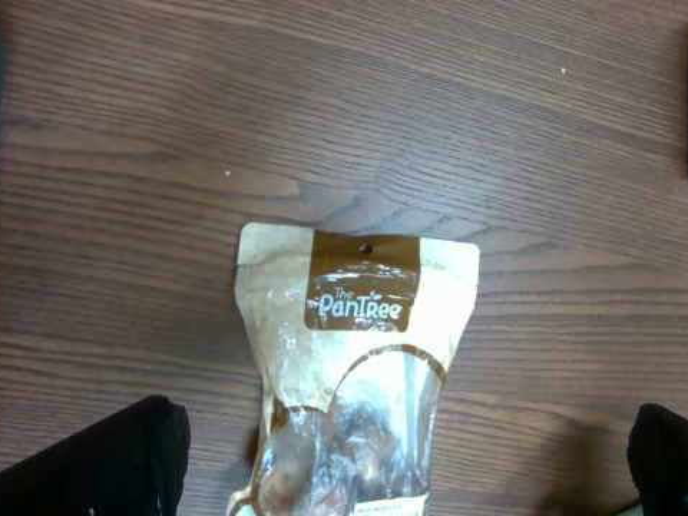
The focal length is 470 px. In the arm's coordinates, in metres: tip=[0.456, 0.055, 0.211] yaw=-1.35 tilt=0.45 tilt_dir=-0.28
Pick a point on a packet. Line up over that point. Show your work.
Packet: pixel (356, 301)
Spot straight below the gripper: (329, 294)
Error right in the picture ≈ 0.017 m
Error up in the picture ≈ -0.005 m
Picture right, in the arm's axes = (cos(yaw), sin(yaw)) = (cos(-1.35), sin(-1.35)) = (0.219, -0.976)
Picture up, in the arm's axes = (-sin(yaw), cos(yaw)) = (0.976, 0.219)
Move = error right × picture right + error up × picture up = 0.017 × (0.219, -0.976) + (-0.005) × (0.976, 0.219) = (-0.001, -0.018) m
Goal = tip + move = (0.456, 0.055) + (-0.001, -0.018) = (0.455, 0.037) m
Distance to move = √((-0.001)² + (-0.018)²) = 0.018 m
Already lined up (within 0.02 m)? 0.018 < 0.02, so yes
